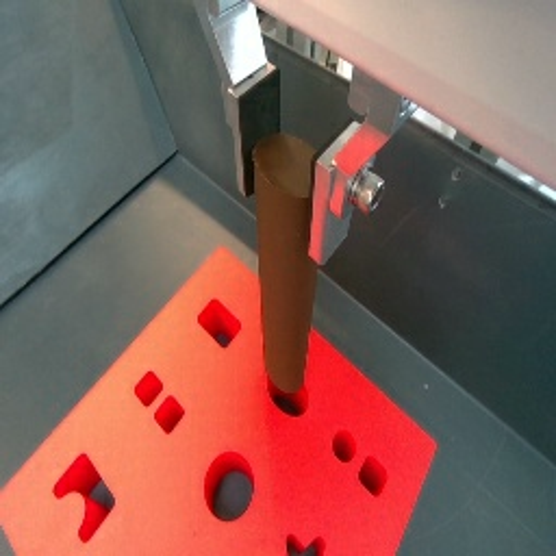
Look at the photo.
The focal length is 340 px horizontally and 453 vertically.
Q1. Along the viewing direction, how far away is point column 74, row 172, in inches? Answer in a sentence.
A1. Point column 74, row 172 appears at a camera distance of 15.5 inches.

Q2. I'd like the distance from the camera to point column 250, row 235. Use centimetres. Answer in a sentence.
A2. From where the picture was taken, point column 250, row 235 is about 40.6 centimetres away.

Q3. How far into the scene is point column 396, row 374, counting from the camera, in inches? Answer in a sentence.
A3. In camera coordinates, point column 396, row 374 has a depth of 13.1 inches.

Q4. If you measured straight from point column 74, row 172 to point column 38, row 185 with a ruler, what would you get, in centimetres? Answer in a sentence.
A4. The vector from point column 74, row 172 to point column 38, row 185 has a length of 3.9 centimetres.

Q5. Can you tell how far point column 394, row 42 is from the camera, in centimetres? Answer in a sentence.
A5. Looking through the camera, point column 394, row 42 is about 6.7 centimetres away.

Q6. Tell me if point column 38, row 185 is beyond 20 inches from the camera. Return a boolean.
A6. False

